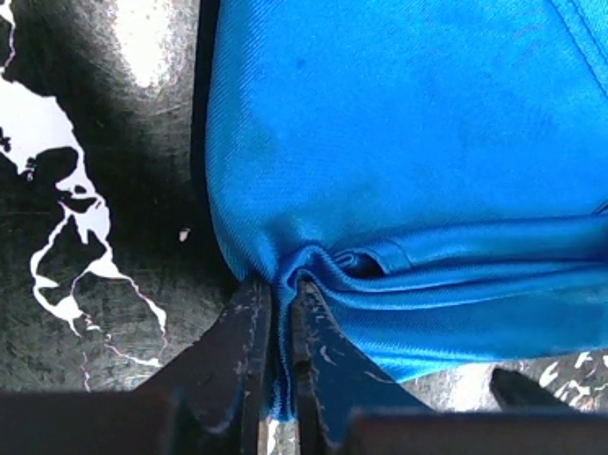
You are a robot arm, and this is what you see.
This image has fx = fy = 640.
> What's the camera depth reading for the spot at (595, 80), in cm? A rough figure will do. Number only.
17
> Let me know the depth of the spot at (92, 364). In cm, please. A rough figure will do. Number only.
14
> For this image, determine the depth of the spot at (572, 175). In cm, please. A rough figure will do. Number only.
18
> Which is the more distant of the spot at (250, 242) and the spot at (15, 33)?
spot at (250, 242)
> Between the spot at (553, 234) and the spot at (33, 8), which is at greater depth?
spot at (553, 234)
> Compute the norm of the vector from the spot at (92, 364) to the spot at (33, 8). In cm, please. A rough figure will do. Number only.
8
